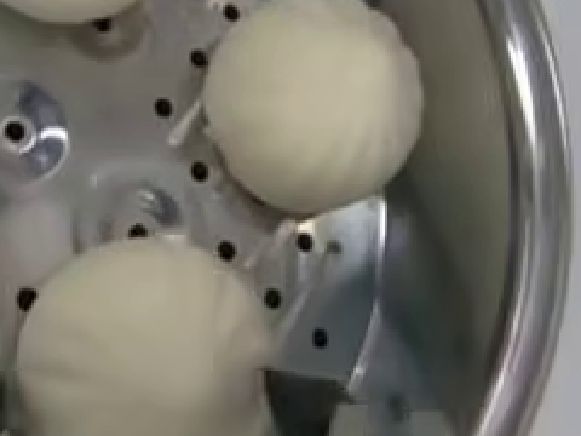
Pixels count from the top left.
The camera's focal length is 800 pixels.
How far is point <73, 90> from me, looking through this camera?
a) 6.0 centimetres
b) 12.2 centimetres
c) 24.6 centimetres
c)
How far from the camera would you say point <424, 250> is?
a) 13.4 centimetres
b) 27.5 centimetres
b)
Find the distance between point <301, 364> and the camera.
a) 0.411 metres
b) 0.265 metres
b)
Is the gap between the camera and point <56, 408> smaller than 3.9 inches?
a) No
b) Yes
a)
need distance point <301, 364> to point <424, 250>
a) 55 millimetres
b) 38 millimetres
a)
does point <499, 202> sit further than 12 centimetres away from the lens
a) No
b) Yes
b)
